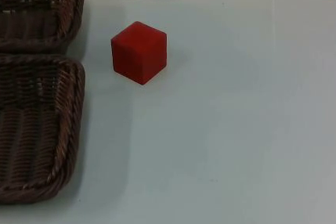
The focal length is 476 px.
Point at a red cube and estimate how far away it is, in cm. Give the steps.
Location: (139, 51)
Edges: (126, 76), (151, 27)
Span in the image = sqrt((151 - 126)^2 + (76 - 27)^2) = 55 px
True span: about 6.7 cm
Depth = focal length * true span / span in the image = 476 * 6.7 / 55 = 58.0 cm
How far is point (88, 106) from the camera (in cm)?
57.2
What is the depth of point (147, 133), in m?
0.540
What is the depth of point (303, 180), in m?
0.489
